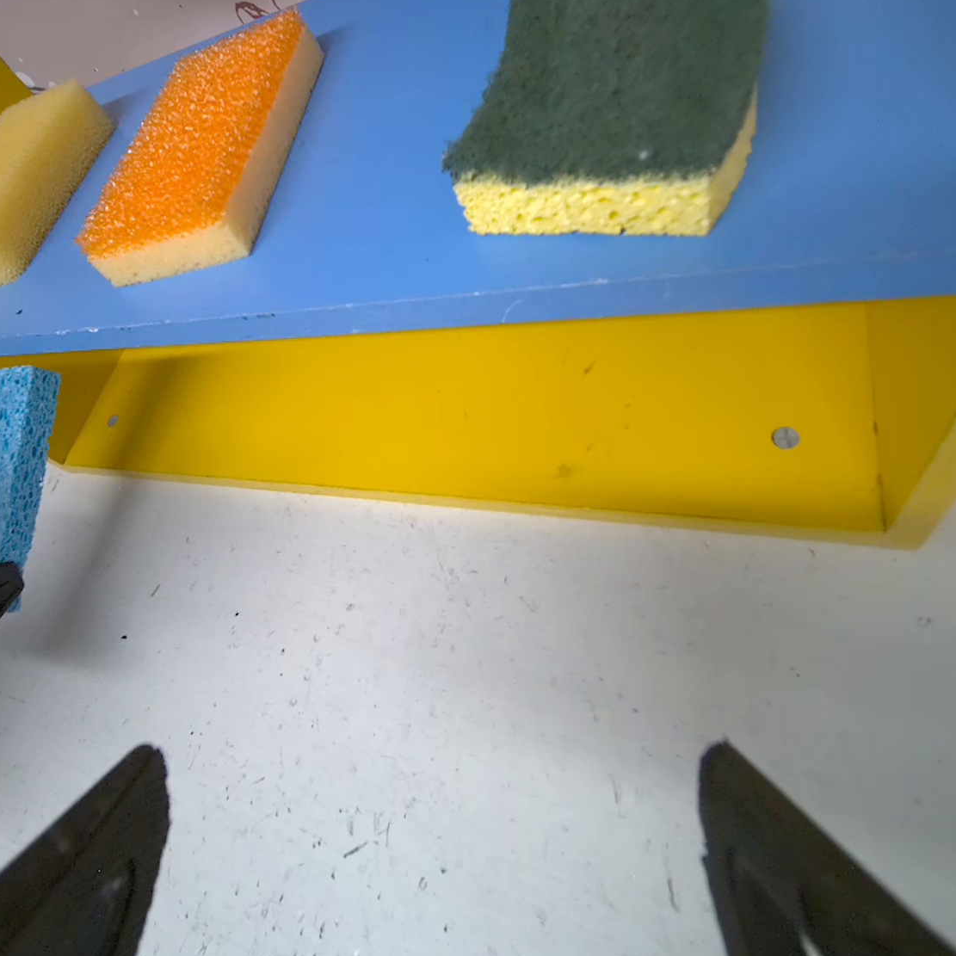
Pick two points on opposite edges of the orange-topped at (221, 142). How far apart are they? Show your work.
Actual size ≈ 12.3 cm
Endpoints: (140, 280), (297, 14)
Size in the image = sqrt((297 - 140)^2 + (280 - 14)^2) = 309 px
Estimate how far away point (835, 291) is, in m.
0.12
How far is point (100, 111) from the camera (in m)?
0.32
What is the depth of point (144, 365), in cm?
44.7
